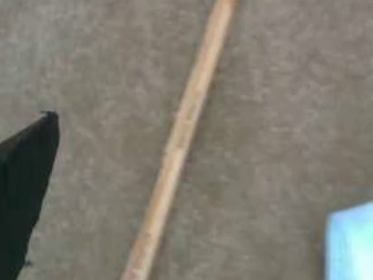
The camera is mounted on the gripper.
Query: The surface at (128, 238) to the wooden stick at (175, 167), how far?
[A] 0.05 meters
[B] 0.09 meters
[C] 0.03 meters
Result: [A]
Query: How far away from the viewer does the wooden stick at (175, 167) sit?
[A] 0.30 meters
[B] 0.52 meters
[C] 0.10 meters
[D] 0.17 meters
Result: [A]
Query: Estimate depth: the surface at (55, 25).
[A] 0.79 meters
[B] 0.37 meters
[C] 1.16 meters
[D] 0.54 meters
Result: [B]
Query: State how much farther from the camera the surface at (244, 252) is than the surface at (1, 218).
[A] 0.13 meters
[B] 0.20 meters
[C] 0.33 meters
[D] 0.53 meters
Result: [B]
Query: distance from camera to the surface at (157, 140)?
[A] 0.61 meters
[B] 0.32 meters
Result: [B]
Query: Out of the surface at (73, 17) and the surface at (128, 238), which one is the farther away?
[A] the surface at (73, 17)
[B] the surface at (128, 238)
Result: [A]
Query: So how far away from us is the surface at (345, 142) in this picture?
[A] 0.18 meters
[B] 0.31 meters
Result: [B]
